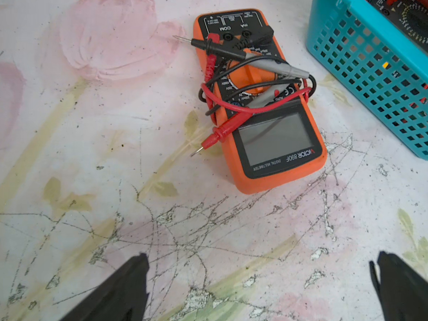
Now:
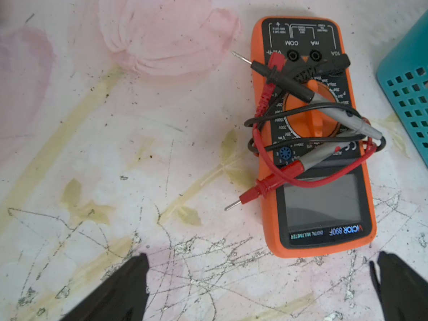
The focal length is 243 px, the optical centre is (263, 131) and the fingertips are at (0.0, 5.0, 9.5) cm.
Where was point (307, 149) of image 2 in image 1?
[252, 99]
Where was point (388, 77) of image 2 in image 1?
[313, 43]
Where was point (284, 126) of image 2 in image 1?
[231, 87]
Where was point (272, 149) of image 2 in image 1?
[222, 103]
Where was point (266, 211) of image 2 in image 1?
[227, 153]
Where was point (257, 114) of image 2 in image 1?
[206, 81]
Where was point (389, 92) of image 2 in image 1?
[318, 56]
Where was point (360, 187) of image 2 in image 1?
[304, 119]
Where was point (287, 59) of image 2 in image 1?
[223, 40]
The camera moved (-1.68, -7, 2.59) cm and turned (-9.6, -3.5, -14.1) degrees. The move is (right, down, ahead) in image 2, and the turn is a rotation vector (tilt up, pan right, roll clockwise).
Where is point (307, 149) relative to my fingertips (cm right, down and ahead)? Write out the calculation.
In image 1: (252, 99)
Lens distortion: small
Without the rotation = (252, 99) rotated by (9.6, 3.5, 14.1) degrees = (280, 57)
Shift in y = 57 - 149 = -92 px
Pixels from centre = 57 - 131 = -74 px
Depth = (focal length * move down - pixels from centre * move ahead) / shift = (243 * (-7) - (-74) * 2.59) / (-92) = (-1701 - (-191.66)) / (-92) = -1509.34 / (-92) = 16.4 cm
Right of the camera = (x - centre x) * depth / focal length = (307 - 263) * 16.4 / 243 = 3.0 cm
Down from the camera = (y - centre y) * depth / focal length = (149 - 131) * 16.4 / 243 = 1.2 cm
From the fingertips = (right, down, depth) - fingertips = (3.0, 1.2, 16.4) - (0.0, 5.0, 9.5) = (3.0, -3.8, 6.9) cm
Would the fingertips close on that exact spot? no
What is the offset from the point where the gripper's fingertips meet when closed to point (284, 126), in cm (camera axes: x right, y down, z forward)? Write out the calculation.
In image 1: (231, 87)
Lens distortion: small
Without the rotation = (231, 87) rotated by (9.6, 3.5, 14.1) degrees = (262, 39)
Shift in y = 39 - 126 = -87 px
Pixels from centre = 39 - 131 = -92 px
Depth = (focal length * move down - pixels from centre * move ahead) / shift = (243 * (-7) - (-92) * 2.59) / (-87) = (-1701 - (-238.28)) / (-87) = -1462.72 / (-87) = 16.8 cm
Right of the camera = (x - centre x) * depth / focal length = (284 - 263) * 16.8 / 243 = 1.5 cm
Down from the camera = (y - centre y) * depth / focal length = (126 - 131) * 16.8 / 243 = -0.3 cm
From the fingertips = (right, down, depth) - fingertips = (1.5, -0.3, 16.8) - (0.0, 5.0, 9.5) = (1.5, -5.3, 7.3) cm
Would the fingertips close on that exact spot? no
